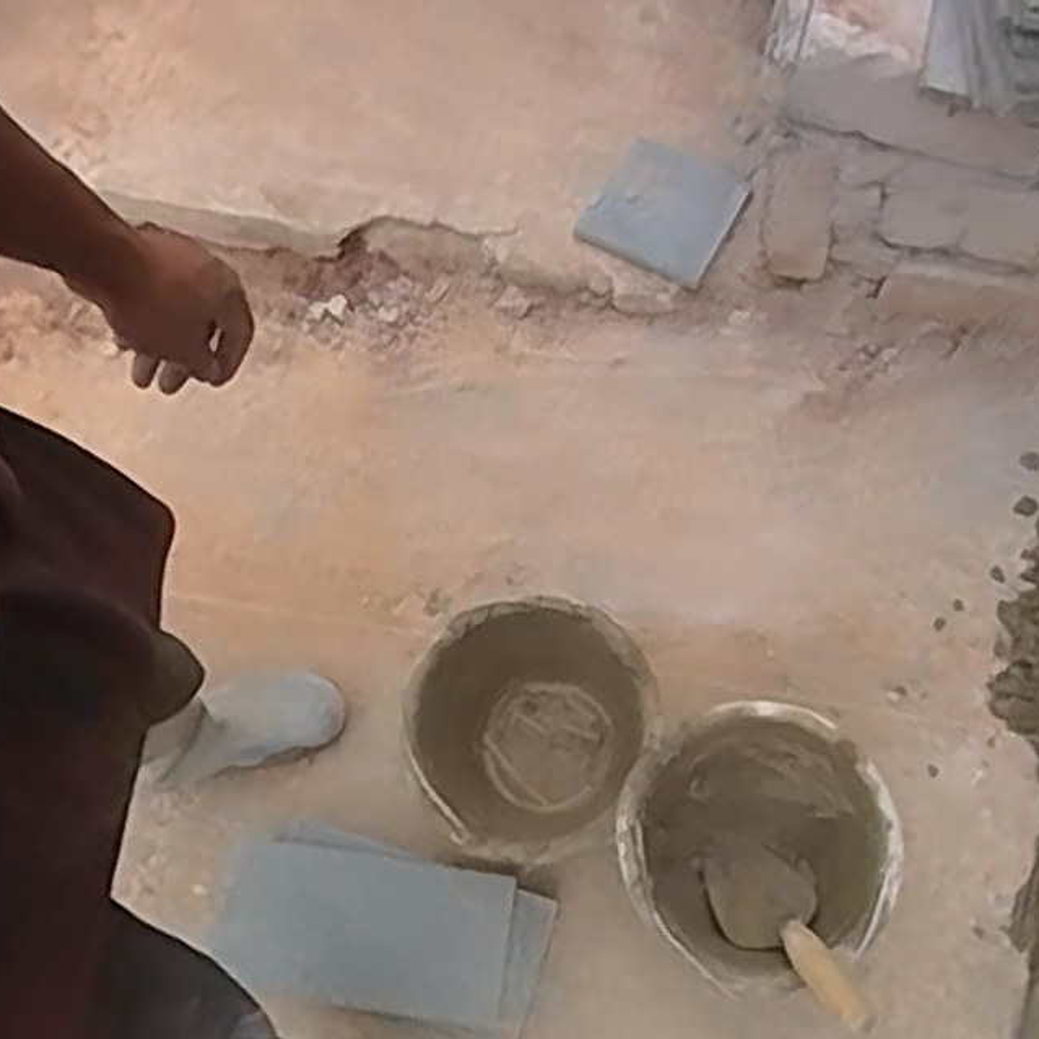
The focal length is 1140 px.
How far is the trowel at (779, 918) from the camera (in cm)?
106.5
